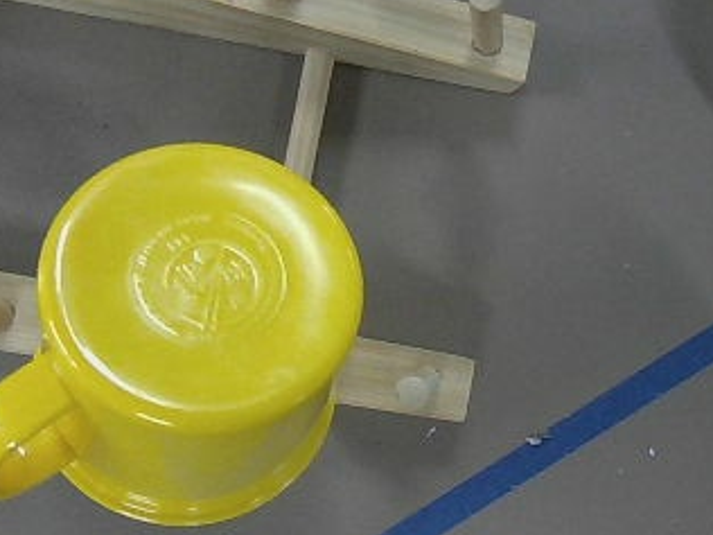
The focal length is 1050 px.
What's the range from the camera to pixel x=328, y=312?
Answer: The camera is 22.4 centimetres from pixel x=328, y=312.
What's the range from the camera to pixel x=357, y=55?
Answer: The camera is 31.5 centimetres from pixel x=357, y=55.
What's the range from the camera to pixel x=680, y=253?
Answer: The camera is 31.3 centimetres from pixel x=680, y=253.
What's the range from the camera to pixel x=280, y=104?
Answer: The camera is 33.1 centimetres from pixel x=280, y=104.
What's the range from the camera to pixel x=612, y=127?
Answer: The camera is 31.8 centimetres from pixel x=612, y=127.
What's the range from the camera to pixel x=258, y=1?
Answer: The camera is 29.4 centimetres from pixel x=258, y=1.
